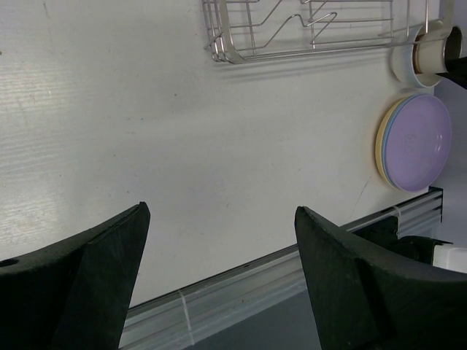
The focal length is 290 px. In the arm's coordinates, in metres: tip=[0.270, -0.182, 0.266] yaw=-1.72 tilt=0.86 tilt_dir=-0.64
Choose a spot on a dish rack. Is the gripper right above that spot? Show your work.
Dish rack: at (249, 30)
Spot straight below the gripper: (134, 163)
Offset right in the picture ≈ 0.163 m
Offset up in the picture ≈ 0.188 m
Picture right, in the arm's axes = (cos(yaw), sin(yaw)) = (cos(-1.72), sin(-1.72)) = (-0.149, -0.989)
Picture up, in the arm's axes = (-sin(yaw), cos(yaw)) = (0.989, -0.149)
Move = offset right × picture right + offset up × picture up = 0.163 × (-0.149, -0.989) + 0.188 × (0.989, -0.149) = (0.162, -0.189) m
Goal = tip + move = (0.270, -0.182) + (0.162, -0.189) = (0.432, -0.371) m
Distance to move = √(0.162² + (-0.189)²) = 0.249 m
Lined up (within 0.02 m)? 0.249 ≥ 0.02, so no
